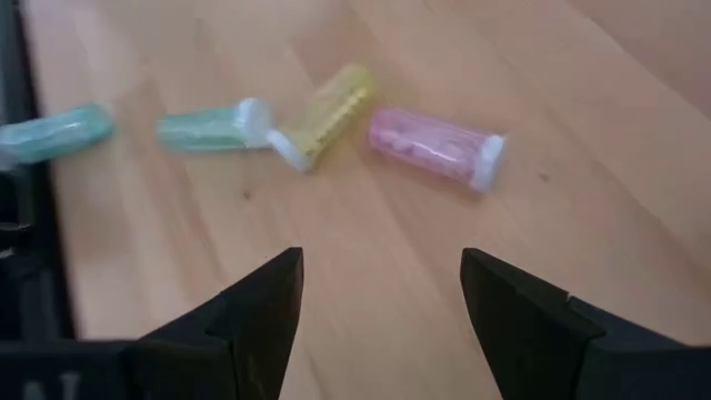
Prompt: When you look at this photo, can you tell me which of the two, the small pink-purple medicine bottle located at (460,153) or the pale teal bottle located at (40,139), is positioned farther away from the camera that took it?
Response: The pale teal bottle

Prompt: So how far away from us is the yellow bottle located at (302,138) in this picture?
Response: ~7.3 inches

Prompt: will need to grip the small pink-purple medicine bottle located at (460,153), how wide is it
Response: ~0.9 inches

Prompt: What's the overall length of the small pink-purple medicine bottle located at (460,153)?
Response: ~2.5 inches

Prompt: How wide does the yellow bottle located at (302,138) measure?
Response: ~1.0 inches

